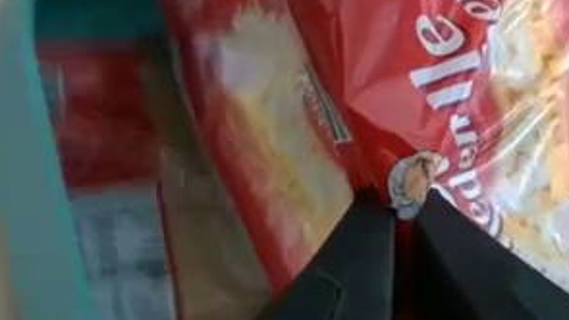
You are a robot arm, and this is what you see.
Guess how far point x=78, y=31 is from the lens. -> 8.8 inches
Guess how far point x=137, y=26 is from the lens. -> 9.2 inches
Guess how far point x=379, y=270 is from the lens. -> 3.0 inches
Guess how far point x=548, y=245 is from the lens. -> 5.0 inches
Guess how far point x=93, y=49 is from the lens. -> 8.8 inches
Guess how far point x=377, y=286 is from the lens. -> 2.8 inches
Camera-to-point x=319, y=29 range? -> 4.0 inches
